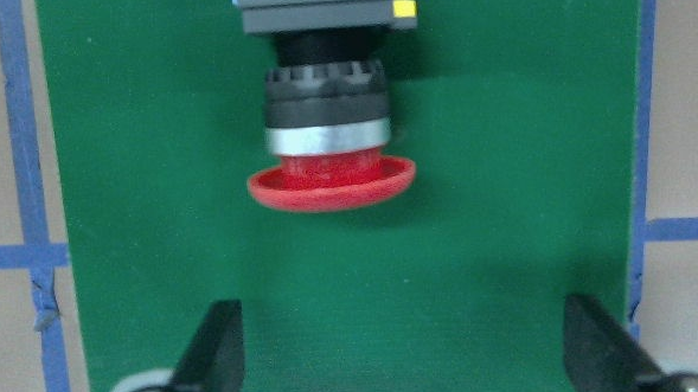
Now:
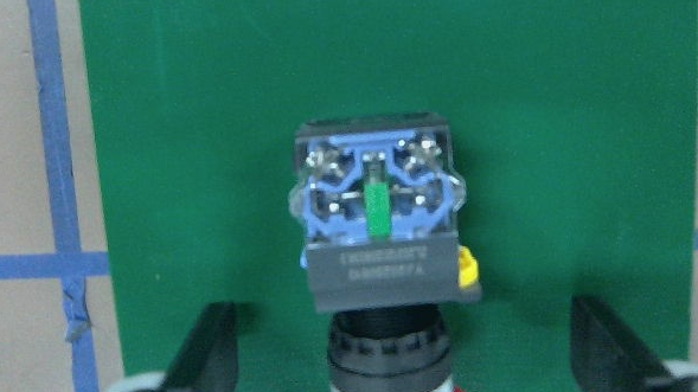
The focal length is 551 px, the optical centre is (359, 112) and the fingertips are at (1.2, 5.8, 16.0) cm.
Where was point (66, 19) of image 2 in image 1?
[32, 13]
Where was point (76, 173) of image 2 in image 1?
[42, 164]
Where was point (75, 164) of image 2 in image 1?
[41, 154]
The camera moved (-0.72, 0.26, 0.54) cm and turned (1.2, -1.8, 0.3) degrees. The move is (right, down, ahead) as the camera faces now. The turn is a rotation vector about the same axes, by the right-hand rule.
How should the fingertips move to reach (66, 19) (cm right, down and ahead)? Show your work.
Same point in image 1: (32, 13)
Lens distortion: small, but there's too little parallax to triangulate reliably
Depth ≈ 20.3 cm
Right of the camera = (x − centre x) × depth ÷ focal length = (66 − 359) × 20.3 ÷ 551 = -10.8 cm
Down from the camera = (y − centre y) × depth ÷ focal length = (19 − 112) × 20.3 ÷ 551 = -3.4 cm
Offset = (right, down, depth) − fingertips = (-10.8, -3.4, 20.3) − (1.2, 5.8, 16.0) = (-12.0, -9.2, 4.3) cm
Is that point where the fingertips would close? no
